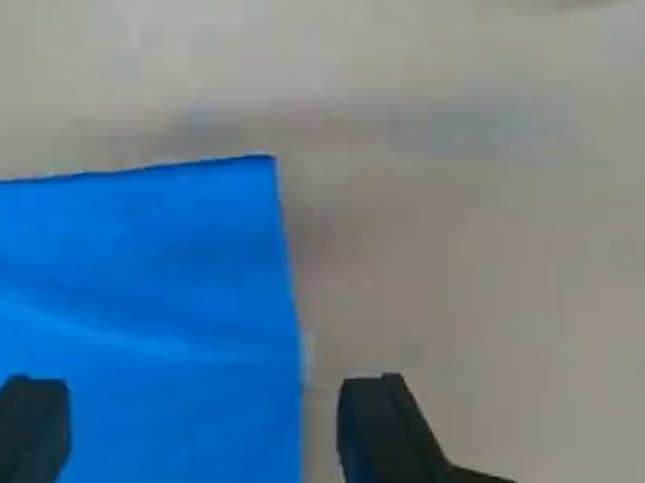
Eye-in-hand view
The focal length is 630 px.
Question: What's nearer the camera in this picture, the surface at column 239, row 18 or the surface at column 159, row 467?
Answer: the surface at column 239, row 18

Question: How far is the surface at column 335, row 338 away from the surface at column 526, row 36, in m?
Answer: 0.283 meters

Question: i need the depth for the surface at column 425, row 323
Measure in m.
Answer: 0.546 meters

